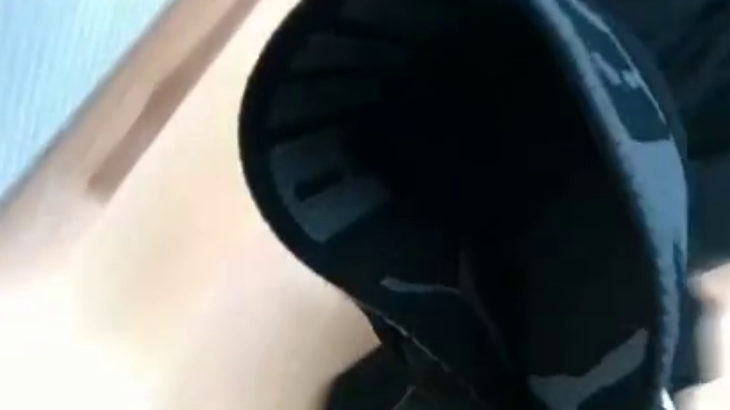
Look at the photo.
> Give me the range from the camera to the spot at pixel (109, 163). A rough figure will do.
Roughly 9 inches from the viewpoint.
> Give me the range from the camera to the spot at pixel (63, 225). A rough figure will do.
Roughly 8 inches from the viewpoint.
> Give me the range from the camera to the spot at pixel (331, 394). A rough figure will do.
Roughly 8 inches from the viewpoint.
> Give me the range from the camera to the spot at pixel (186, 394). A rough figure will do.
Roughly 8 inches from the viewpoint.
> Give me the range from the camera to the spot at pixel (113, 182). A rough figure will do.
Roughly 9 inches from the viewpoint.
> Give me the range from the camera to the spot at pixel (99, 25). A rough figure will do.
Roughly 8 inches from the viewpoint.
